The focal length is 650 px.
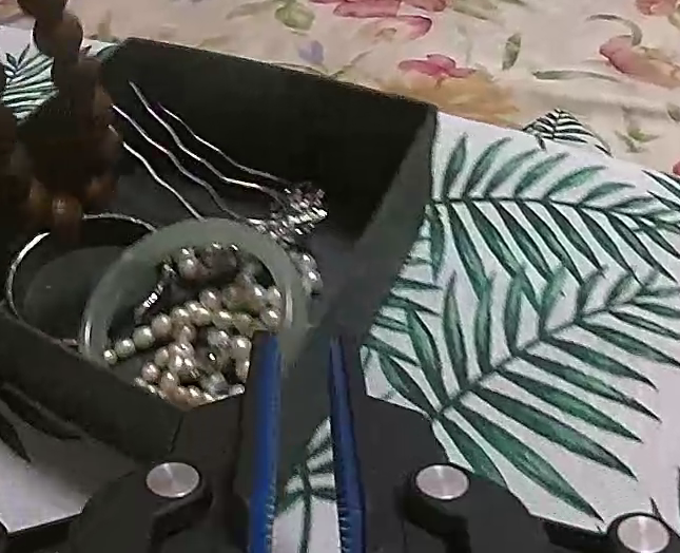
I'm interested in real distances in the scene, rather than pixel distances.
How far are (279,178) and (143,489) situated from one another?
0.583 ft

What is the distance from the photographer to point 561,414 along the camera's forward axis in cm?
19.4

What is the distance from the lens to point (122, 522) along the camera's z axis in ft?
0.241

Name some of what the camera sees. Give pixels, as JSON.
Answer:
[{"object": "pearl string", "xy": [189, 339]}, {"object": "brown wooden bead bracelet", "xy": [31, 107]}, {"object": "black jewelry box", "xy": [389, 159]}, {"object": "silver bangle", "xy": [52, 265]}, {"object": "pale green jade bangle", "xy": [199, 286]}]

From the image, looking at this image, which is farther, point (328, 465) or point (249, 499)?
point (328, 465)

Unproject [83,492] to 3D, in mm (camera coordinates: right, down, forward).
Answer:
(-74, 66, 175)

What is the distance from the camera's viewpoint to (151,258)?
0.659 feet

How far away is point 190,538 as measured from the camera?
0.252ft

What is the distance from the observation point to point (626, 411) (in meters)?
0.194

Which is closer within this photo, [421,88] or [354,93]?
[354,93]

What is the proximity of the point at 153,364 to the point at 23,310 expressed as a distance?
0.056 metres

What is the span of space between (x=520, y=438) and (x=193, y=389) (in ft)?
0.330

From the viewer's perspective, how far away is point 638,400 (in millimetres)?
196

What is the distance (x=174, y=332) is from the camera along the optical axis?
0.204m

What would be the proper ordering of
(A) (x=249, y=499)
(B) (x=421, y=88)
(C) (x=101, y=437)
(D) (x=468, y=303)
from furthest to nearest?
(B) (x=421, y=88) > (D) (x=468, y=303) > (C) (x=101, y=437) > (A) (x=249, y=499)

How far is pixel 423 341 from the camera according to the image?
0.213 m

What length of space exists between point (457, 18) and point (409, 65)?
197mm

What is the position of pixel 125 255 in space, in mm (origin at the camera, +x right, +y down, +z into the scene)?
(-68, -6, 201)
